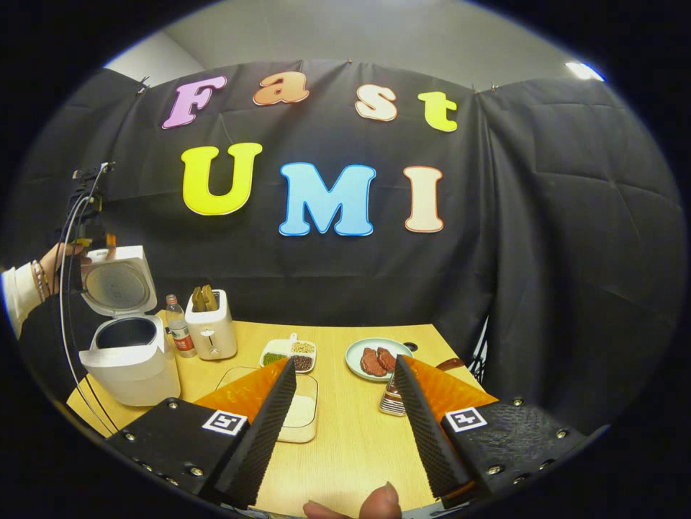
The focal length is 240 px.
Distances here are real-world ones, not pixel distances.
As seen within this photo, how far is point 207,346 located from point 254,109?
0.916 m

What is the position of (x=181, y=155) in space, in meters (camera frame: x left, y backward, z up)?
(0.610, -0.611, 0.444)

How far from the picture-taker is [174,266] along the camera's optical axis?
2.350 ft

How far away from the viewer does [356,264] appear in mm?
851

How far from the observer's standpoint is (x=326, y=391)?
0.482 meters

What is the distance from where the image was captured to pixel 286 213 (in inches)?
30.17

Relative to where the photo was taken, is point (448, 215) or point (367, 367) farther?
point (448, 215)

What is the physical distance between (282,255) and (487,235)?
2.759ft

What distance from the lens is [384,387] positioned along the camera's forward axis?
0.502m

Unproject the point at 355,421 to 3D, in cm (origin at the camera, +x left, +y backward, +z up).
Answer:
(-2.2, -38.3, -39.4)

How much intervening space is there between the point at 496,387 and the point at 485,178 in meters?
1.025

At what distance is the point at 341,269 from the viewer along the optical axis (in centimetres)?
84.7

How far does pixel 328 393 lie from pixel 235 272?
1.864ft

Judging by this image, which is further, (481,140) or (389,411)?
(481,140)

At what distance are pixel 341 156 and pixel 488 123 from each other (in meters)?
0.799

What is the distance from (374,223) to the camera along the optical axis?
828 mm

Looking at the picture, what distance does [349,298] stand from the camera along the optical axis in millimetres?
875

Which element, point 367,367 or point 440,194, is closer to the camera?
point 367,367

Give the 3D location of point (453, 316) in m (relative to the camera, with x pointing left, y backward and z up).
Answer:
(-0.481, -0.927, -0.284)

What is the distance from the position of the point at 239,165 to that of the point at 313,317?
27.46 inches

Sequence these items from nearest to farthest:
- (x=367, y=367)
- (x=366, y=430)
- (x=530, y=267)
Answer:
(x=366, y=430) → (x=367, y=367) → (x=530, y=267)

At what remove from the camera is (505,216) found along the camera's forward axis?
0.756 m

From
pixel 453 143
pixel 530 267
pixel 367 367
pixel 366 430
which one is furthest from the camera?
pixel 453 143
